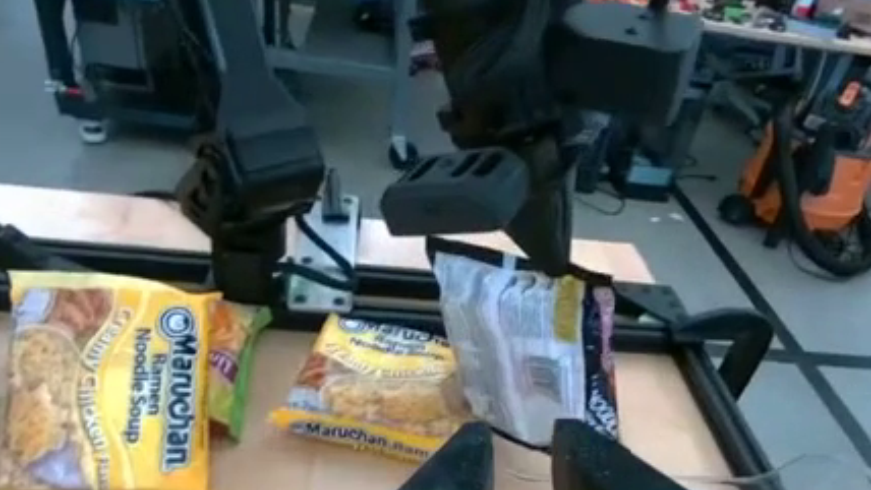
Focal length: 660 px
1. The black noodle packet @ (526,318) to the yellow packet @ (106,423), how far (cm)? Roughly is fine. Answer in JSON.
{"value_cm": 24}
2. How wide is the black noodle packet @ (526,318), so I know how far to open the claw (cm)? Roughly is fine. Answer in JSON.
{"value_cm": 9}
